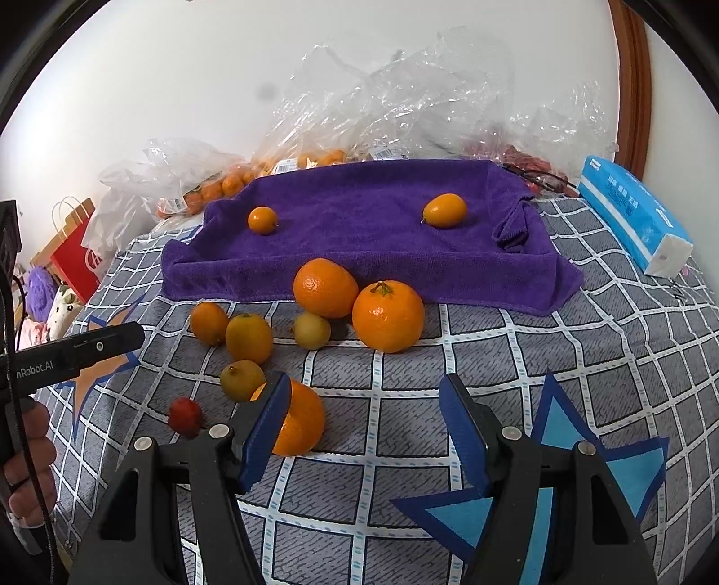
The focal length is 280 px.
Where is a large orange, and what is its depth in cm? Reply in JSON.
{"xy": [388, 311], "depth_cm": 15.1}
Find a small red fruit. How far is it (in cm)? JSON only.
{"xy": [185, 415], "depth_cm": 13.3}
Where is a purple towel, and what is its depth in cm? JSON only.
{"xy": [358, 216], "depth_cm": 28.6}
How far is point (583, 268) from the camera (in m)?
0.19
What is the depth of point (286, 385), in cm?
10.4
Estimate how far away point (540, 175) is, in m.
0.29
